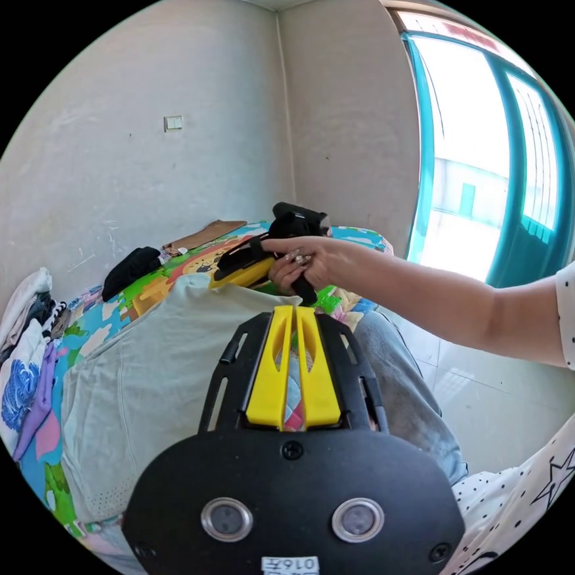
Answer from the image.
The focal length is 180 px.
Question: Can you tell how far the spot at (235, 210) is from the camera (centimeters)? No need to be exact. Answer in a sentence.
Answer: The distance from the camera to the spot at (235, 210) is 149 cm.

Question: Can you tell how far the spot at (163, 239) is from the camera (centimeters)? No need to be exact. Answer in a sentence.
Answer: The distance from the camera to the spot at (163, 239) is 110 cm.

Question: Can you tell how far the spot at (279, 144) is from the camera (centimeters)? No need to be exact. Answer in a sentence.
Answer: The distance from the camera to the spot at (279, 144) is 157 cm.

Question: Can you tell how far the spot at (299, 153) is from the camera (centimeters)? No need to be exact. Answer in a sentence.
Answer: The distance from the camera to the spot at (299, 153) is 170 cm.

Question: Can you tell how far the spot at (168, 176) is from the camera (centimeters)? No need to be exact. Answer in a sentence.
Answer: The distance from the camera to the spot at (168, 176) is 97 cm.

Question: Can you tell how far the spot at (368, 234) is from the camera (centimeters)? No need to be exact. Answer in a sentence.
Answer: The distance from the camera to the spot at (368, 234) is 76 cm.

